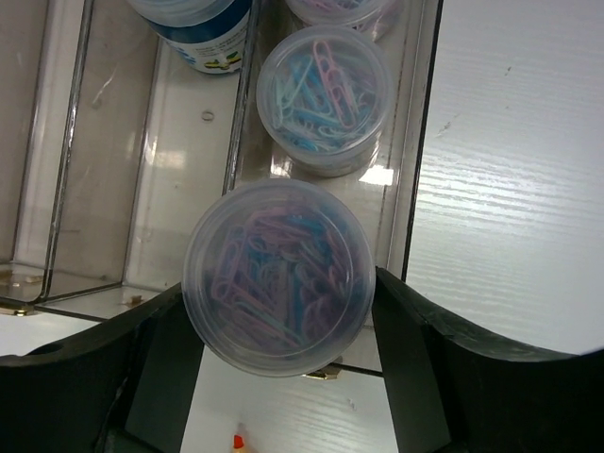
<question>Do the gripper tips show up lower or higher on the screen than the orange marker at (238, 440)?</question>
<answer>The gripper tips are higher in the camera image.</answer>
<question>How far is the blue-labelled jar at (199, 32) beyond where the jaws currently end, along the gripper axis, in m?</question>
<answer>0.10 meters along the approach axis.</answer>
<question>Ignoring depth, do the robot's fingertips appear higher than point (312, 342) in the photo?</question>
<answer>Yes.</answer>
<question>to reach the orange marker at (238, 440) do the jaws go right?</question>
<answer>no</answer>
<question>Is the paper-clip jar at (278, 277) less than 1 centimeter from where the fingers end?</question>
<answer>no</answer>
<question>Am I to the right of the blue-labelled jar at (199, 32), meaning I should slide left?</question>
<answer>yes</answer>
